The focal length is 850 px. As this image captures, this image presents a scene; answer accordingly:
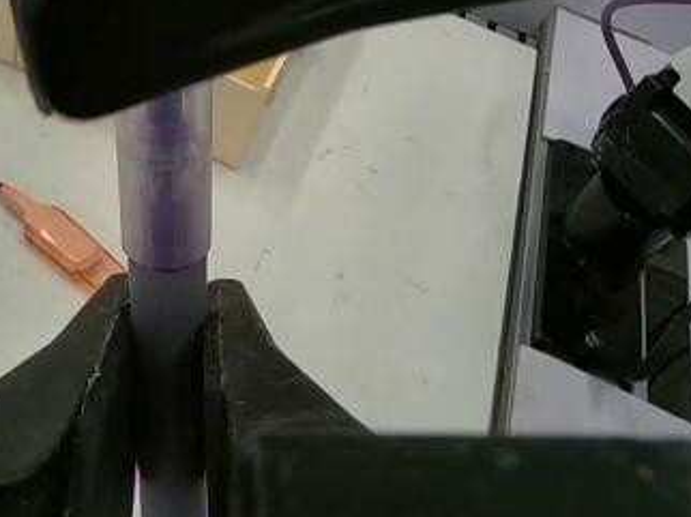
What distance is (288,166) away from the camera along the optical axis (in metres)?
0.57

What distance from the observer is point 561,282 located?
0.58 metres

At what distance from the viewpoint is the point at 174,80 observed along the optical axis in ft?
0.22

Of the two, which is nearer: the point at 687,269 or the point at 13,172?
the point at 13,172

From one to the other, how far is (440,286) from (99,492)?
47.4 centimetres

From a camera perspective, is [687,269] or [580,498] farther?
[687,269]

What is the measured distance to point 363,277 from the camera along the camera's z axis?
534mm

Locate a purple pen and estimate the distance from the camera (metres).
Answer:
(164, 164), 0.102 metres

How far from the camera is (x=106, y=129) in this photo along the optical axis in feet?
1.74

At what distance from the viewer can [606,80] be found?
0.76 metres

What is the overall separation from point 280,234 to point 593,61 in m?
0.38

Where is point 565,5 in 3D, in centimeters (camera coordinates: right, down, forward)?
(20.0, -23.4, 80.1)

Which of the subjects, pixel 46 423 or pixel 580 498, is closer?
pixel 580 498

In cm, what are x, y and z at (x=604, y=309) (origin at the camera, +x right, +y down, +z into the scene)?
(16.6, 3.2, 58.6)

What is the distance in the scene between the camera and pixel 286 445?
0.04 metres

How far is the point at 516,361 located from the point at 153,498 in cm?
42.3

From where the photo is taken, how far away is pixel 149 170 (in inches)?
4.06
